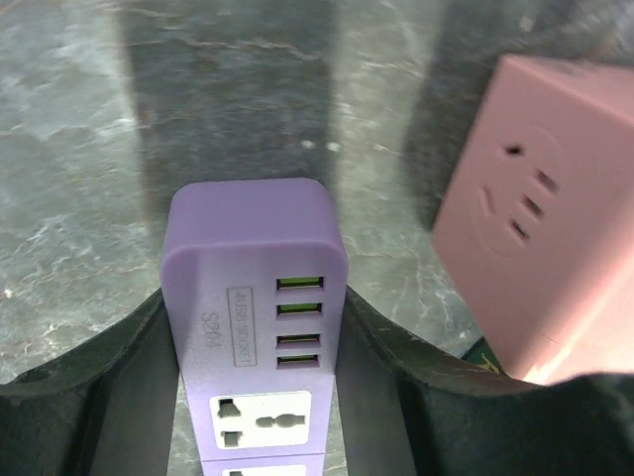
How far do the arm's fingertips sit from the plug @ (x=555, y=235)?
0.090 meters
Fingertips to the purple power strip @ (x=255, y=255), what's the distance?
0.047 meters
